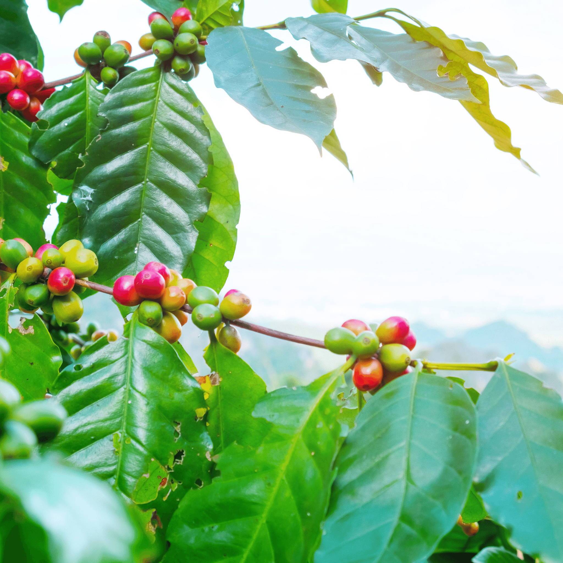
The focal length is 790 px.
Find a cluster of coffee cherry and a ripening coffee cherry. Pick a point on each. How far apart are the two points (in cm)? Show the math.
Cluster of coffee cherry: at (374, 349), depth ≈ 34.0 cm
Ripening coffee cherry: at (41, 417), depth ≈ 22.8 cm
Difference across the image ≈ 10.9 cm
Depth difference = 34.0 − 22.8 = 11.2 cm
Distance = √(difference across the image² + depth difference²) = √(10.9² + 11.2²) = 15.6 cm
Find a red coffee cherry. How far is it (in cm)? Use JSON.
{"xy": [393, 330], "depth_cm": 34.5}
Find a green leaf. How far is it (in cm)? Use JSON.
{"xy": [143, 176], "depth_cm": 44.9}
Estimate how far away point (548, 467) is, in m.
0.30
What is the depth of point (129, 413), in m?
0.35
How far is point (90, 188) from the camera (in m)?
0.44
